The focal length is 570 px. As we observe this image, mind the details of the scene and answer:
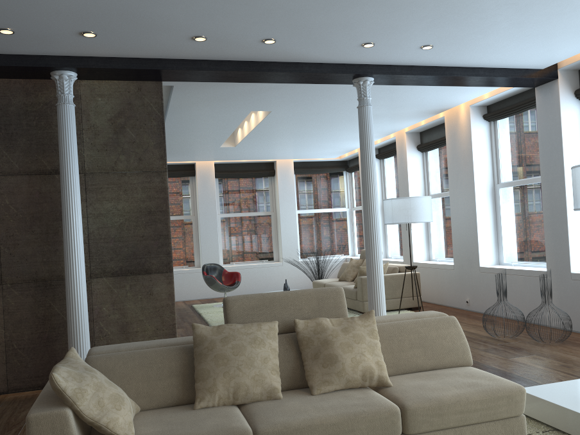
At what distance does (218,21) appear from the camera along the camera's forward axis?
449 cm

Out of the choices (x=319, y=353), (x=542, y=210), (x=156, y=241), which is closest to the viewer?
(x=319, y=353)

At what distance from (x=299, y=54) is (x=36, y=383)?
12.9 feet

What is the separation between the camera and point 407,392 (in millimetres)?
3131

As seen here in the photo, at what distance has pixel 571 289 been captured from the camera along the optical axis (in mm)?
6396

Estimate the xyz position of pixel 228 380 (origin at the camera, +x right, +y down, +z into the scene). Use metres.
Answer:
(-0.34, 0.89, 3.10)

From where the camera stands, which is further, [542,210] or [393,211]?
[393,211]

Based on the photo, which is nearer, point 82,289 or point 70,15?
point 70,15

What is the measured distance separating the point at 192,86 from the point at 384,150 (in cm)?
616

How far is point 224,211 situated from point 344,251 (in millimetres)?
3040

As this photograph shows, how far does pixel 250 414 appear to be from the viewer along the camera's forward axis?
2948 mm

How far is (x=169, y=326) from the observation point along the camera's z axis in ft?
18.5

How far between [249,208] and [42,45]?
28.0ft

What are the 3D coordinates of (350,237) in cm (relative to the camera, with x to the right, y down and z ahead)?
(147, 47, 1374)

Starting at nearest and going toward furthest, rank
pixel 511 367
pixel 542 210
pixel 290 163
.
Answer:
pixel 511 367 → pixel 542 210 → pixel 290 163

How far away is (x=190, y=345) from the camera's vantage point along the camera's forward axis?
335 centimetres

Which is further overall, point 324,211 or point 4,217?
point 324,211

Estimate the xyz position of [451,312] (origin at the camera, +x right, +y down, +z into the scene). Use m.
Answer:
(2.41, 1.41, 8.42)

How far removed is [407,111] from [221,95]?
117 inches

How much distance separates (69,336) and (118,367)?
224 cm

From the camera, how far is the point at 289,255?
13.0 meters

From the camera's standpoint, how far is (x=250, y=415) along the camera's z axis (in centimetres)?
294

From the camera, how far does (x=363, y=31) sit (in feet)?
16.0
